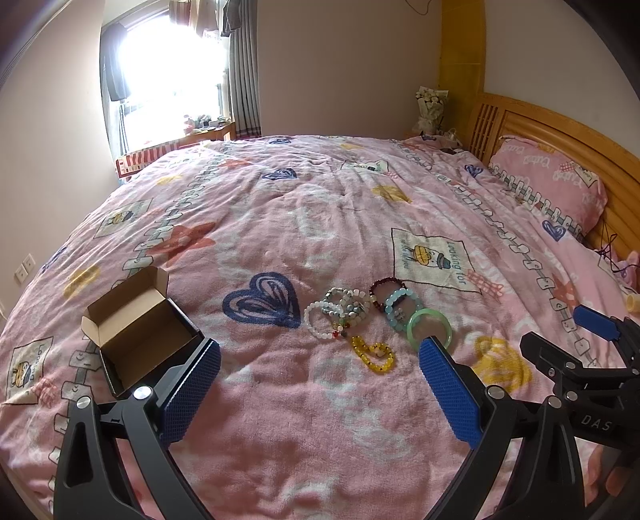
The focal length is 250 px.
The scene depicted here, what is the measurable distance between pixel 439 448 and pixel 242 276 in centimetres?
39.9

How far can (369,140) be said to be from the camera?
49.24 inches

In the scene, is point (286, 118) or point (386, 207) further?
point (286, 118)

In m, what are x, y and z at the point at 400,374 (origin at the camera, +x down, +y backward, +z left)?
(0.132, -0.297, -0.109)

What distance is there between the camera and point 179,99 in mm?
1889

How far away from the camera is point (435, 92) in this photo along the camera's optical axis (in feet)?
4.491

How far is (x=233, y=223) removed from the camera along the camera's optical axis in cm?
55.2

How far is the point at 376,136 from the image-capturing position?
177.3cm

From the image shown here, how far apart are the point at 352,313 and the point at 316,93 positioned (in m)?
1.904

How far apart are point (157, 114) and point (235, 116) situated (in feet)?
3.481

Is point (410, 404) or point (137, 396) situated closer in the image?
point (137, 396)

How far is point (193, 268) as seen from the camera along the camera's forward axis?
424 mm

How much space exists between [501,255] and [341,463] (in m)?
0.578

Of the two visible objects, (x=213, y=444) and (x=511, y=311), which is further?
(x=511, y=311)

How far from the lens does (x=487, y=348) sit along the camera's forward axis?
0.307 metres

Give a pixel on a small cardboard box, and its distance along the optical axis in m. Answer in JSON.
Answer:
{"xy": [141, 331], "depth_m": 0.294}

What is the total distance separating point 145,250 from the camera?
0.464 metres

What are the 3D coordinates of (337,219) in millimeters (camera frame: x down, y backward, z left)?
(-130, -562, -45)

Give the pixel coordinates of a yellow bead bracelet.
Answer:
[373,354]

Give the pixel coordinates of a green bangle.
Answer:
[431, 329]
